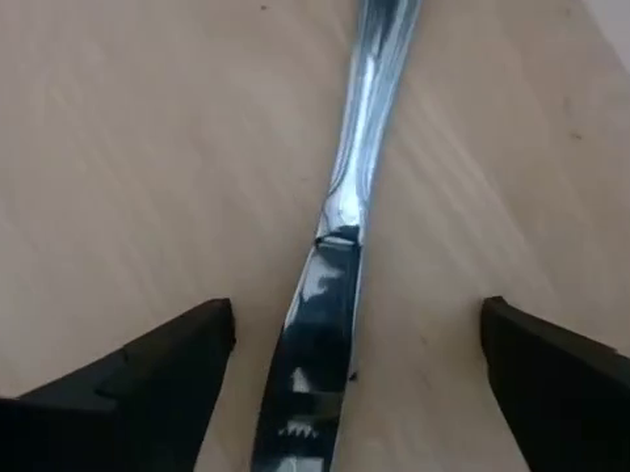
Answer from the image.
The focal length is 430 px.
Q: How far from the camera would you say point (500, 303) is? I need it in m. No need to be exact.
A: The estimated depth of point (500, 303) from the camera is 0.10 m.
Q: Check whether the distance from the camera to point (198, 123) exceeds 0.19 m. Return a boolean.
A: false
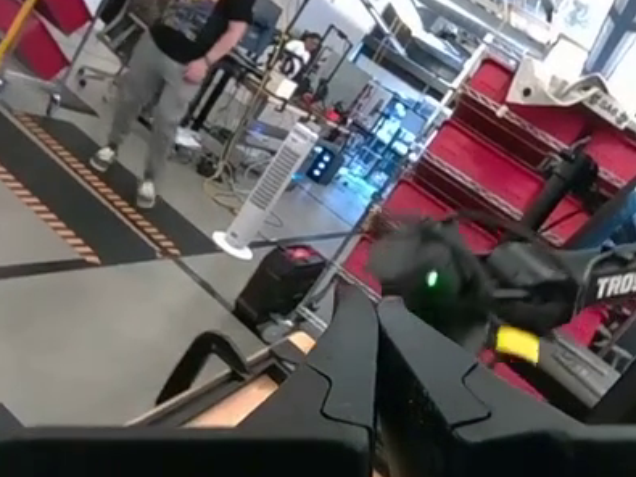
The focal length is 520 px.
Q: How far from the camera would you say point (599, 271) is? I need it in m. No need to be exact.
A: The estimated depth of point (599, 271) from the camera is 0.46 m.
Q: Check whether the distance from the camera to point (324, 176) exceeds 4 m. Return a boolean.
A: true
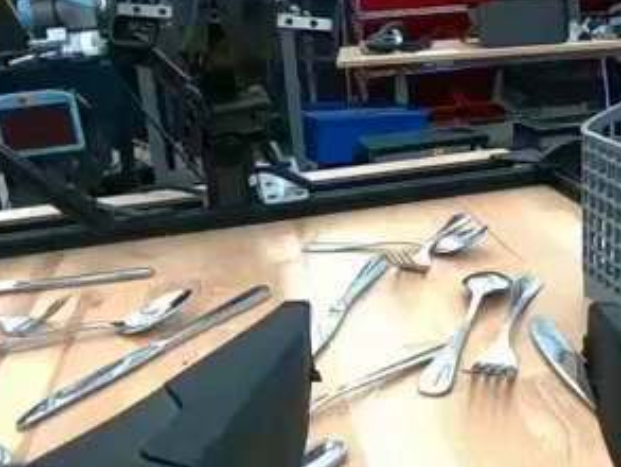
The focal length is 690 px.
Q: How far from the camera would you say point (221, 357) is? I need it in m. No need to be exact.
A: The estimated depth of point (221, 357) from the camera is 0.08 m.
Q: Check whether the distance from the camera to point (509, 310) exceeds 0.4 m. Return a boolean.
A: true
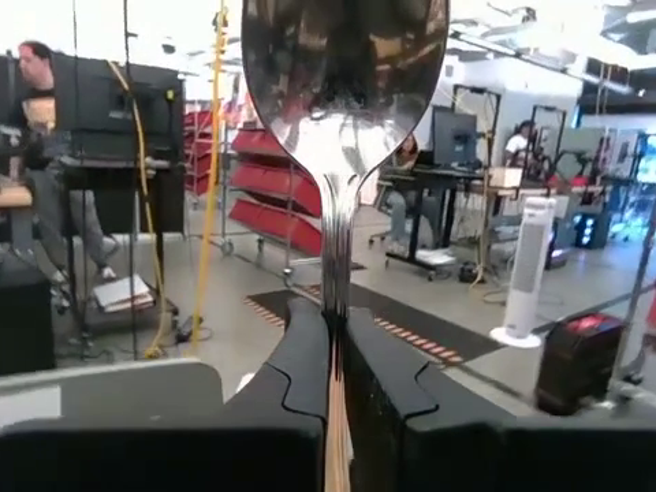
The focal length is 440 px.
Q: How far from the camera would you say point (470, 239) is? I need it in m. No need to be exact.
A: The estimated depth of point (470, 239) from the camera is 4.54 m.
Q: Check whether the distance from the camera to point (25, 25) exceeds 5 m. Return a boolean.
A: false
